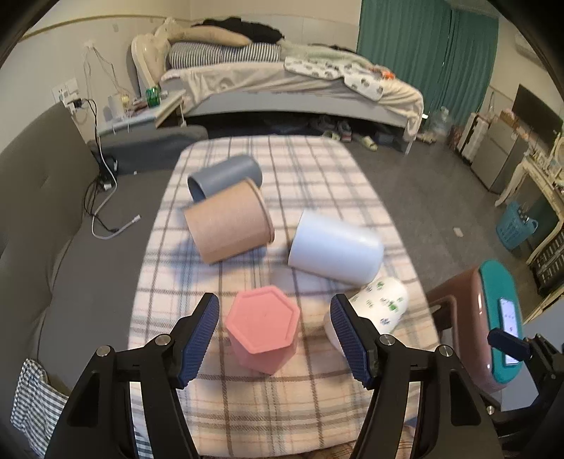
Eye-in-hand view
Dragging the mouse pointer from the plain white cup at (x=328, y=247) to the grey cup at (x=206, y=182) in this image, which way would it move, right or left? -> Left
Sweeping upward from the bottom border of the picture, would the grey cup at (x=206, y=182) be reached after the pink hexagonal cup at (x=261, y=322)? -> Yes
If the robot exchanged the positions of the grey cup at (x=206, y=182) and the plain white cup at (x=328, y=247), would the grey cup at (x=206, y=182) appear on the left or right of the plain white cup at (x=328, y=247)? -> Right
